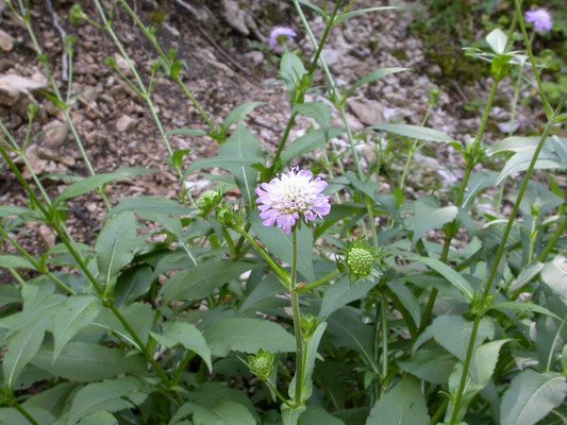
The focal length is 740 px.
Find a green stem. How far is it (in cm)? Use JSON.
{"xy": [296, 323], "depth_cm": 37.0}
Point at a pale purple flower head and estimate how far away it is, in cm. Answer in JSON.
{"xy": [292, 199], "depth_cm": 36.7}
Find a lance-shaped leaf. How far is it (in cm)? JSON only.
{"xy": [116, 245], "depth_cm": 46.0}
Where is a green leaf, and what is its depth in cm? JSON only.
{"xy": [88, 362], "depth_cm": 45.1}
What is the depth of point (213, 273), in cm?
47.5
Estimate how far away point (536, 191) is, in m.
0.521
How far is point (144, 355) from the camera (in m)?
0.451
